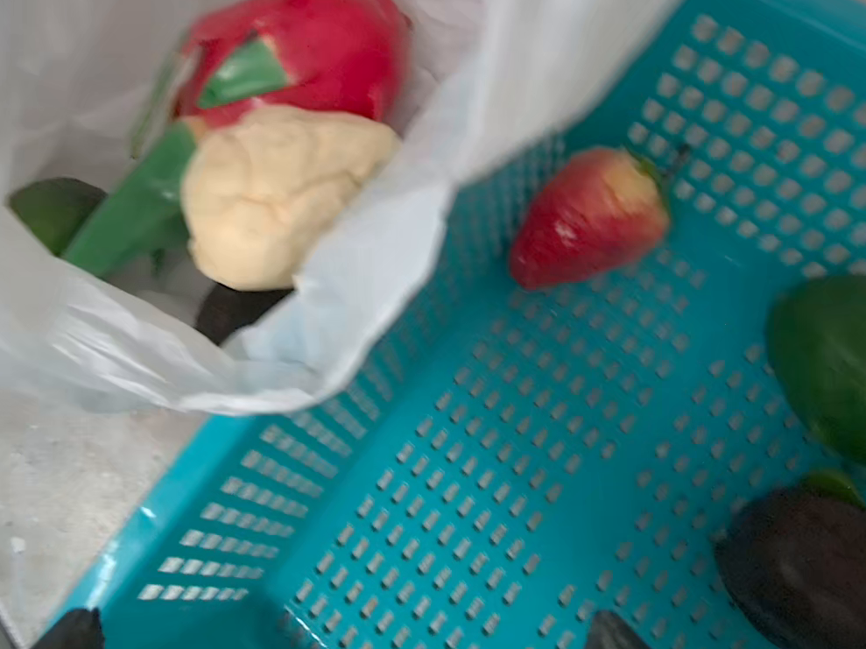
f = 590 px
Query: Toward which side of the frame must the red-pink fruit @ 599,219 be moved to get to the dark purple fruit @ 821,573? Say left or right.
Result: right
Query: What horizontal direction, left or right, takes the teal basket @ 348,588 to the red-pink fruit @ 599,219 in this picture?
Result: right
Query: Picture-wise, does getting the dark purple fruit @ 821,573 to the red-pink fruit @ 599,219 require moving it down or up?
Result: up
